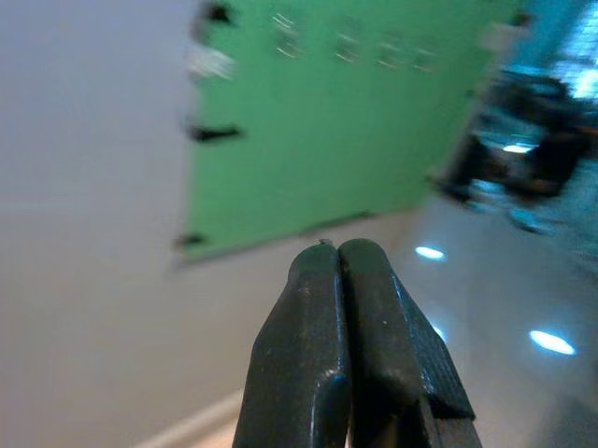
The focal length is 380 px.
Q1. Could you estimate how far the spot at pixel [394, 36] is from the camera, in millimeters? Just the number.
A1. 525

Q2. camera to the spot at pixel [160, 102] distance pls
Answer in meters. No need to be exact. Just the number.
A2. 0.39

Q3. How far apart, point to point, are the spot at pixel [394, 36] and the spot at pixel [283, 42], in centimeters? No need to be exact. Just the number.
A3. 19

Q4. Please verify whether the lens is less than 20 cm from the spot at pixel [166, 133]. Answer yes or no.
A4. no

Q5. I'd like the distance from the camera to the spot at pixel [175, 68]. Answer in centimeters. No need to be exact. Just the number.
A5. 38

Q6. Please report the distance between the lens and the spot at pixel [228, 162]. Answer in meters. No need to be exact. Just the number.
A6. 0.48

